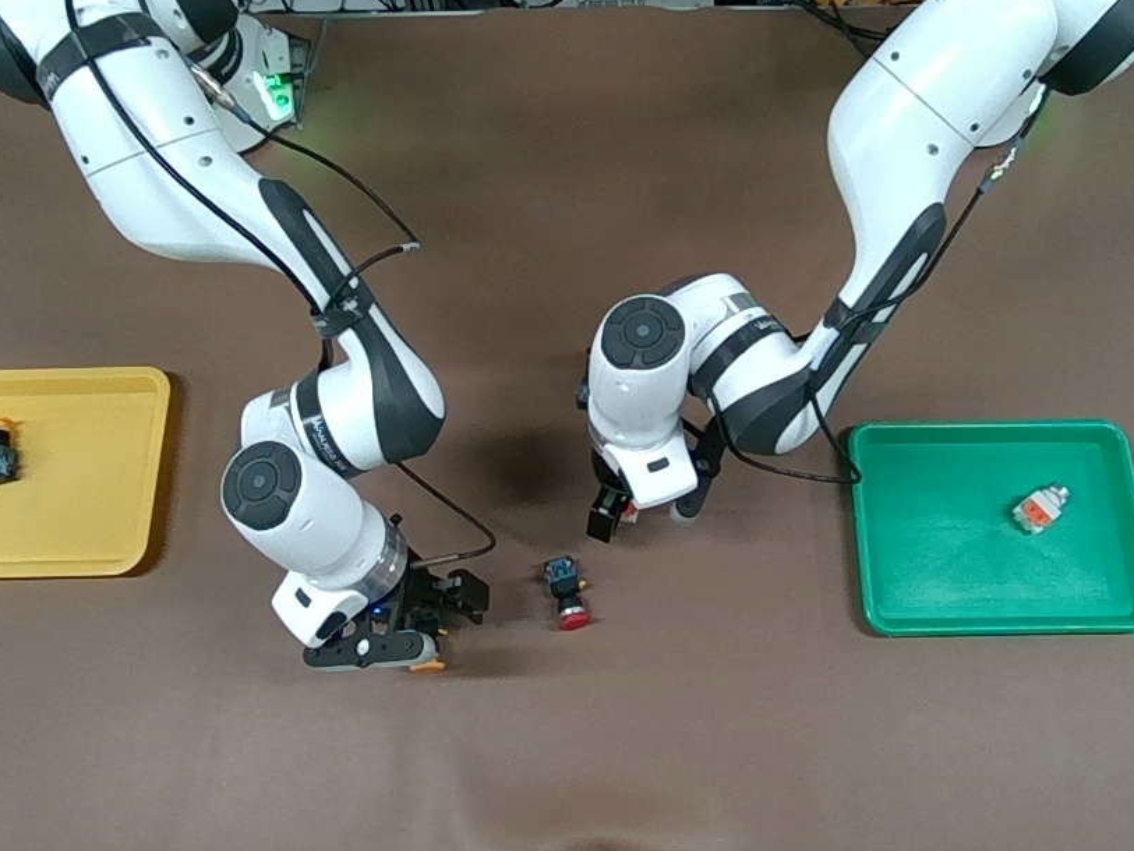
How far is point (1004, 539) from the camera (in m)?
1.071
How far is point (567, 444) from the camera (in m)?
1.127
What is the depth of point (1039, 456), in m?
1.105
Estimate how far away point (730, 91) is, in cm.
129.5
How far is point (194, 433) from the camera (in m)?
1.140
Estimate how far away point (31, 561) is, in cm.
106.9
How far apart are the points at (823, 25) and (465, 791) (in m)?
1.153
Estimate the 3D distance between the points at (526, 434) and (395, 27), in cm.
68.4
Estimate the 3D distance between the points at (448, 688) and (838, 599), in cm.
45.7
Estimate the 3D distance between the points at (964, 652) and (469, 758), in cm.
56.6
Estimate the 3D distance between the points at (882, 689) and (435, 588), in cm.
50.9
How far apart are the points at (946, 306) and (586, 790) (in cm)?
74.7
